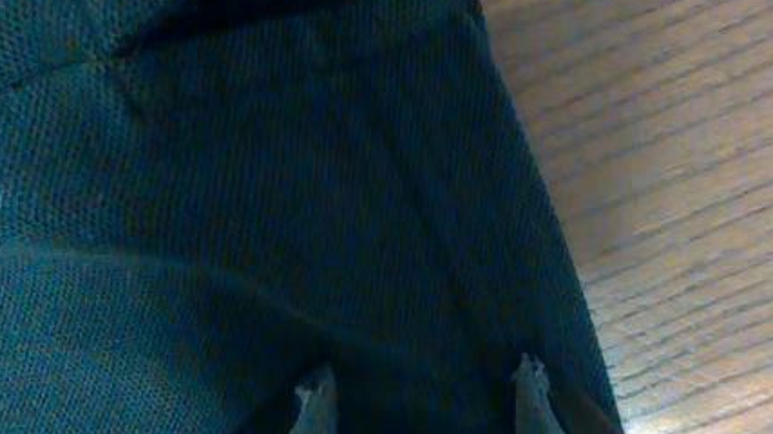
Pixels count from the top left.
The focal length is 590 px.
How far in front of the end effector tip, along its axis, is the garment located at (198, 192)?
0.7 cm
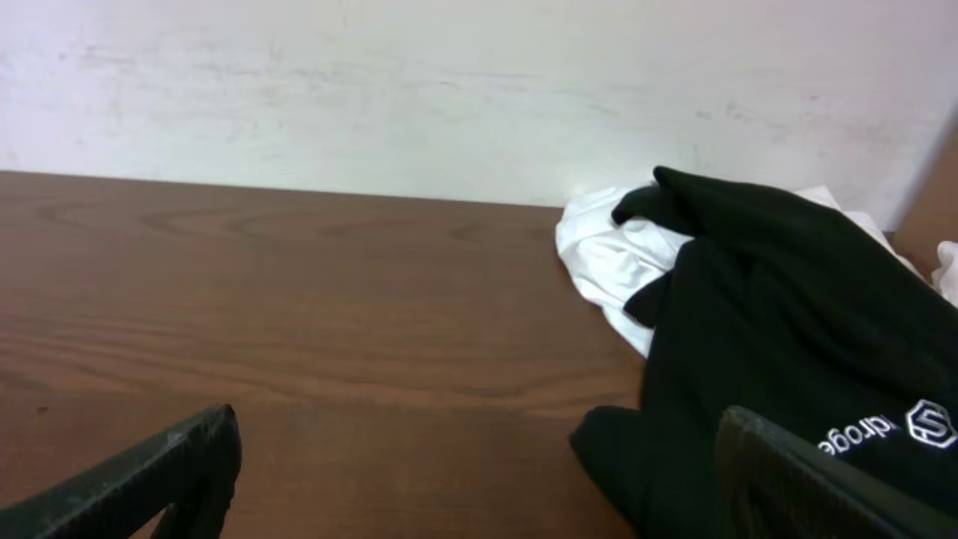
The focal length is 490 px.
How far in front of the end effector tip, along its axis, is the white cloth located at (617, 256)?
34.9 cm
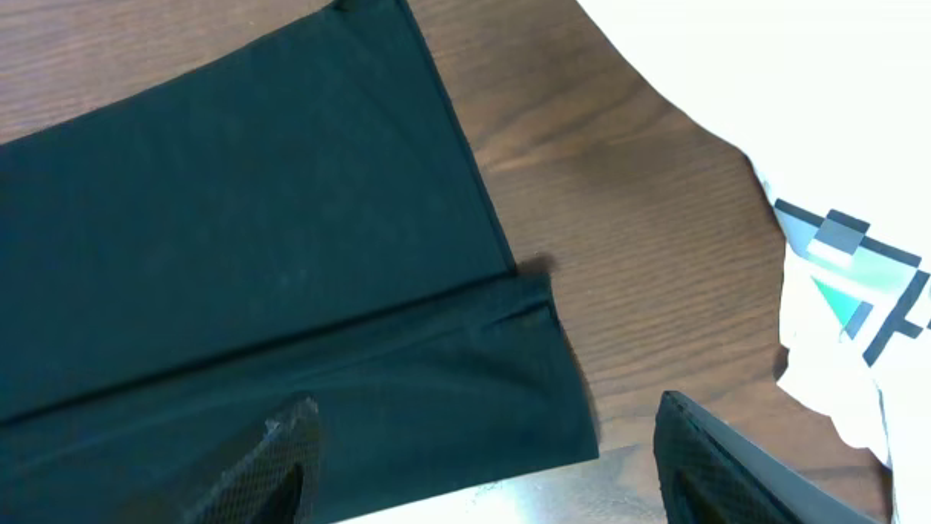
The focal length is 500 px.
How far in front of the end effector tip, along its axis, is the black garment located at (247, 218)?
23.4 cm
